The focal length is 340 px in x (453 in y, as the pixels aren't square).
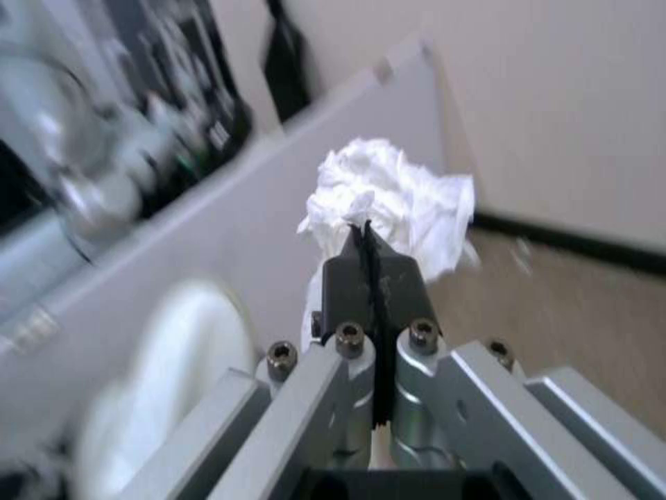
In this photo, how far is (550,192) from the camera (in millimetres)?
722

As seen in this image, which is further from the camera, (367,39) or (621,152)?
(367,39)

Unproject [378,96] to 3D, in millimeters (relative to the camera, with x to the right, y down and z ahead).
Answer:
(90, -235, 696)

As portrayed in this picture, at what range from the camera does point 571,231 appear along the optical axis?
0.730 meters

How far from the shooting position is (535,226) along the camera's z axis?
78.6 centimetres

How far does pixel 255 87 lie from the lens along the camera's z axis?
148.5 cm

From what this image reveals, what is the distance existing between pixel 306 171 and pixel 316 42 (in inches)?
22.53

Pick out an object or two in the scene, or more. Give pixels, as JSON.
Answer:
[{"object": "tissue", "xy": [395, 194]}]

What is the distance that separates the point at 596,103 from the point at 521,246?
1.016 feet

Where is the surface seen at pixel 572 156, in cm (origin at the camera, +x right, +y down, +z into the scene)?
(46.1, -13.5, 65.4)

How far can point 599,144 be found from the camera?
612mm

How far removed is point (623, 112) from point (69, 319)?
871mm

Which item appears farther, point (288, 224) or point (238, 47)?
point (238, 47)

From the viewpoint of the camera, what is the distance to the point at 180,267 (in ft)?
1.668

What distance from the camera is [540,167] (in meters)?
0.711

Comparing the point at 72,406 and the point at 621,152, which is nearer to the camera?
the point at 72,406

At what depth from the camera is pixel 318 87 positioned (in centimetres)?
115.3

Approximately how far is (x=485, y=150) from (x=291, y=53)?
0.672m
